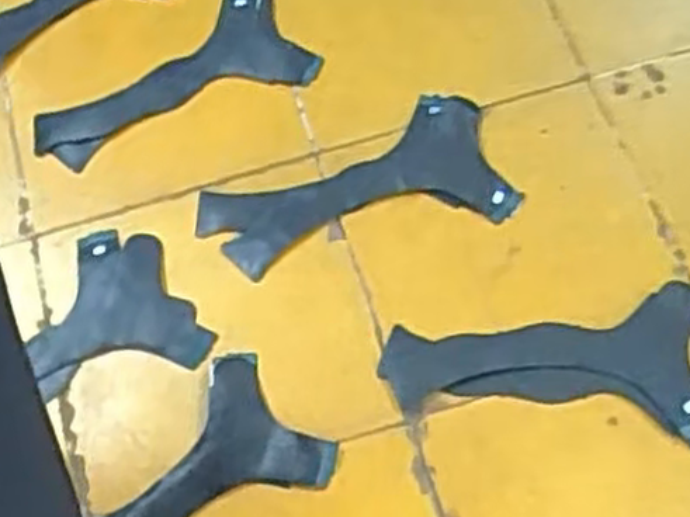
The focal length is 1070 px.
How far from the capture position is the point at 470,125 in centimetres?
72.1

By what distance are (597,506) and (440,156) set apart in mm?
239

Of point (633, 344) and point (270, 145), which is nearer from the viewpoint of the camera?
point (633, 344)

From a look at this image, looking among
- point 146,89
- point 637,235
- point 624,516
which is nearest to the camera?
point 624,516

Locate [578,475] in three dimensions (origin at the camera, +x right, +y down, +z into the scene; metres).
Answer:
(0.133, 0.124, 0.619)

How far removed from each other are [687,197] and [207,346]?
320 millimetres

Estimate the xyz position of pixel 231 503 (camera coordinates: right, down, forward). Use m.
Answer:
(-0.066, 0.141, 0.619)

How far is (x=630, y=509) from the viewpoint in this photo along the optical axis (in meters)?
0.61

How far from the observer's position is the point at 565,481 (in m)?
0.62

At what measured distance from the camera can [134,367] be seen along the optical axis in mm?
663

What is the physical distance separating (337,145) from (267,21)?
119 millimetres

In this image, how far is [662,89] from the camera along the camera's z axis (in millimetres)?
719

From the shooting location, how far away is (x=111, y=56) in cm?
75.4

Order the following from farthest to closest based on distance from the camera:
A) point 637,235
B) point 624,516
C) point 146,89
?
point 146,89 → point 637,235 → point 624,516

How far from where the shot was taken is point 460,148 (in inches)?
27.83

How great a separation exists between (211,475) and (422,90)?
29.0 centimetres

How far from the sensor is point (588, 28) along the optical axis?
0.74 metres

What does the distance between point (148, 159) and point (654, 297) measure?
33.9 centimetres

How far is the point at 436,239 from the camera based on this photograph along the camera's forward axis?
0.69 meters

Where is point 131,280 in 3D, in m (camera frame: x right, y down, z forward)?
(-0.137, 0.014, 0.683)

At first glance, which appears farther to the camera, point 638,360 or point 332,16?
point 332,16

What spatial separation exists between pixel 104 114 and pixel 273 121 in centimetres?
12.2
